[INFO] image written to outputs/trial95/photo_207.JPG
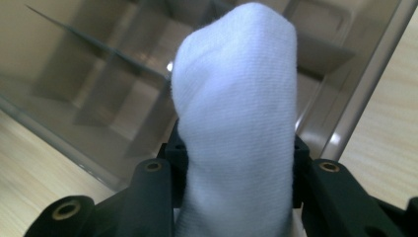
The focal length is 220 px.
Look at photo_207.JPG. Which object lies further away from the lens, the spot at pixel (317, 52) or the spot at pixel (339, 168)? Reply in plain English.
My answer is the spot at pixel (317, 52).
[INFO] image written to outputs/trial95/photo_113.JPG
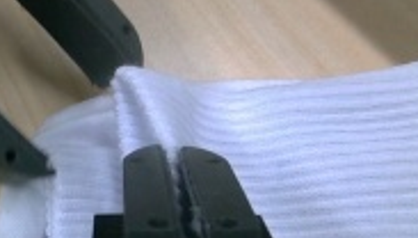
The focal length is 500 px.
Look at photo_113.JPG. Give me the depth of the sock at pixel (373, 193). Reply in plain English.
13.7 cm or so.
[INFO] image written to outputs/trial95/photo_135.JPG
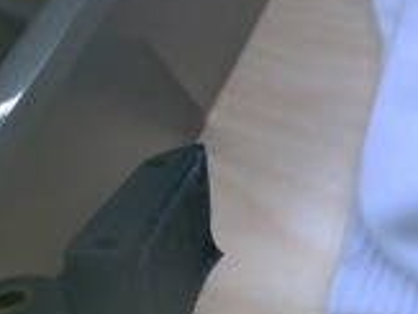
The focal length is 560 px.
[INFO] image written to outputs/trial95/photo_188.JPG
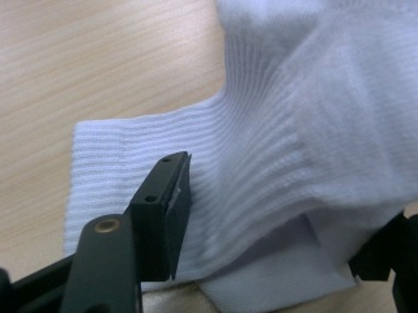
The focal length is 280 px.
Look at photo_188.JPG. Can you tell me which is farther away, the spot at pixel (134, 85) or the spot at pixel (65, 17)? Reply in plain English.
I think the spot at pixel (65, 17).
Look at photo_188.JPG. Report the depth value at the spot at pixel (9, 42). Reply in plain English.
I'd say 17.2 cm.
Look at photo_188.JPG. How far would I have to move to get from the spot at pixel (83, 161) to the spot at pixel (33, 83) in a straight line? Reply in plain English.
They're about 8.0 cm apart.
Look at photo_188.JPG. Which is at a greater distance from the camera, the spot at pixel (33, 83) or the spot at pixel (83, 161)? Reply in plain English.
Probably the spot at pixel (33, 83).
